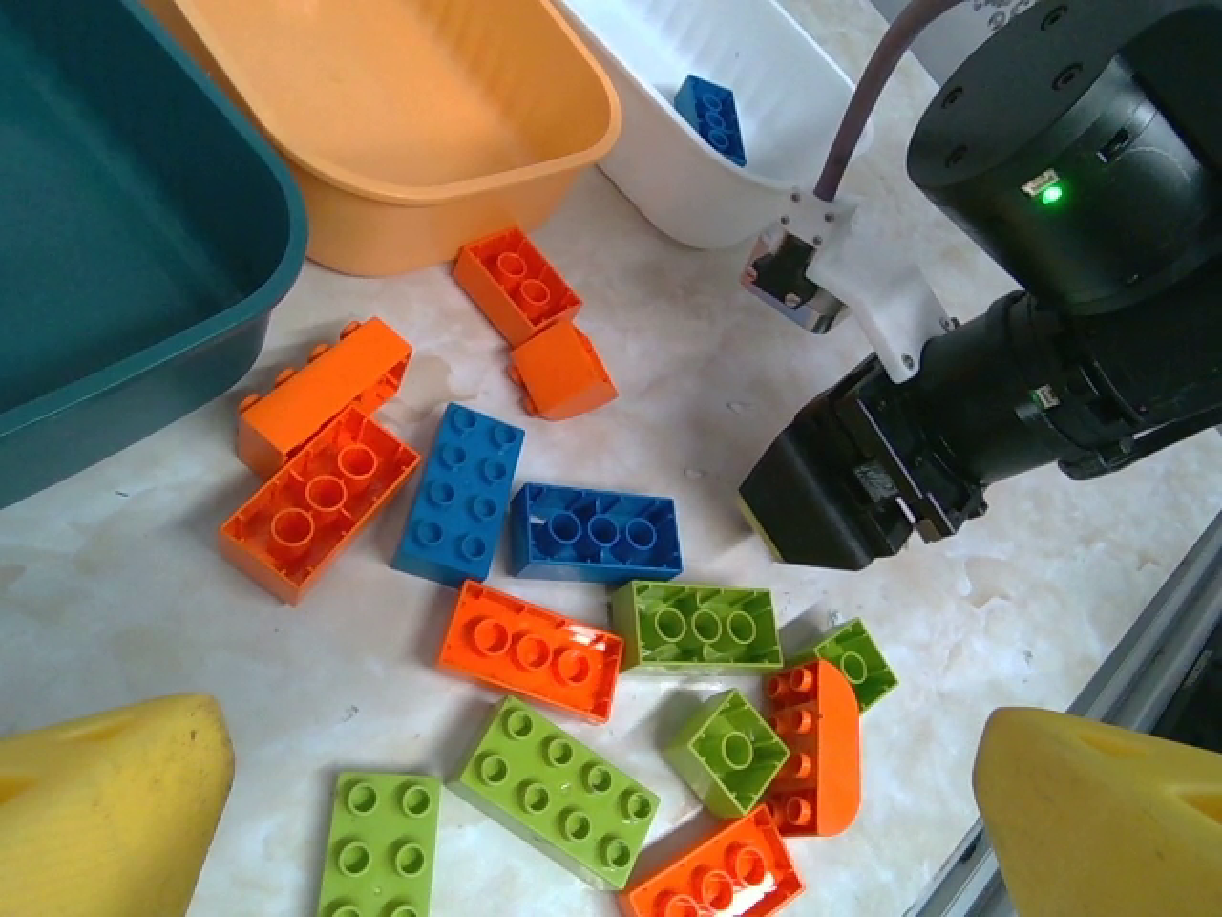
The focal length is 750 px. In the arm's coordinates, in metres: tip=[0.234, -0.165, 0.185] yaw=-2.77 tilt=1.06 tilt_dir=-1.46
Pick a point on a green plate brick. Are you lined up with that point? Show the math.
Green plate brick: pixel (531, 778)
Spot straight below the gripper: (372, 837)
Offset right in the picture ≈ 0.045 m
Offset up in the picture ≈ 0.019 m
Picture right, in the arm's axes = (cos(yaw), sin(yaw)) = (cos(-2.77), sin(-2.77)) = (-0.932, -0.363)
Picture up, in the arm's axes = (-sin(yaw), cos(yaw)) = (0.363, -0.932)
Move = offset right × picture right + offset up × picture up = 0.045 × (-0.932, -0.363) + 0.019 × (0.363, -0.932) = (-0.035, -0.034) m
Target = tip + move = (0.234, -0.165) + (-0.035, -0.034) = (0.199, -0.199) m
Distance to move = √((-0.035)² + (-0.034)²) = 0.049 m
Lined up (within 0.02 m)? 0.049 ≥ 0.02, so no
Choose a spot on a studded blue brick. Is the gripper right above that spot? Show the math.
Studded blue brick: pixel (451, 533)
Spot straight below the gripper: (372, 837)
Offset right in the picture ≈ 0.010 m
Offset up in the picture ≈ 0.096 m
Picture right, in the arm's axes = (cos(yaw), sin(yaw)) = (cos(-2.77), sin(-2.77)) = (-0.932, -0.363)
Picture up, in the arm's axes = (-sin(yaw), cos(yaw)) = (0.363, -0.932)
Move = offset right × picture right + offset up × picture up = 0.010 × (-0.932, -0.363) + 0.096 × (0.363, -0.932) = (0.026, -0.093) m
Target = tip + move = (0.234, -0.165) + (0.026, -0.093) = (0.260, -0.258) m
Distance to move = √(0.026² + (-0.093)²) = 0.097 m
Lined up (within 0.02 m)? 0.097 ≥ 0.02, so no
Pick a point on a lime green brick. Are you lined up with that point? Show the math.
Lime green brick: pixel (728, 755)
Spot straight below the gripper: (372, 837)
Offset right in the picture ≈ 0.124 m
Offset up in the picture ≈ 0.033 m
Picture right, in the arm's axes = (cos(yaw), sin(yaw)) = (cos(-2.77), sin(-2.77)) = (-0.932, -0.363)
Picture up, in the arm's axes = (-sin(yaw), cos(yaw)) = (0.363, -0.932)
Move = offset right × picture right + offset up × picture up = 0.124 × (-0.932, -0.363) + 0.033 × (0.363, -0.932) = (-0.104, -0.076) m
Target = tip + move = (0.234, -0.165) + (-0.104, -0.076) = (0.130, -0.241) m
Distance to move = √((-0.104)² + (-0.076)²) = 0.129 m
Lined up (within 0.02 m)? 0.129 ≥ 0.02, so no
